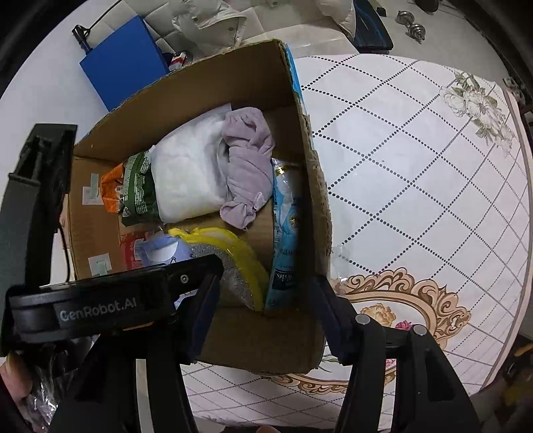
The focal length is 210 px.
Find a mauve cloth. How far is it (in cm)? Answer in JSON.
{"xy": [247, 136], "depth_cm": 18.3}
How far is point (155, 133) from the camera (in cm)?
22.7
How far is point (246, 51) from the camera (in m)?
0.119
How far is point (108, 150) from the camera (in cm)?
23.4
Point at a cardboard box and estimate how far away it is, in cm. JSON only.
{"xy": [258, 74], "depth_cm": 15.0}
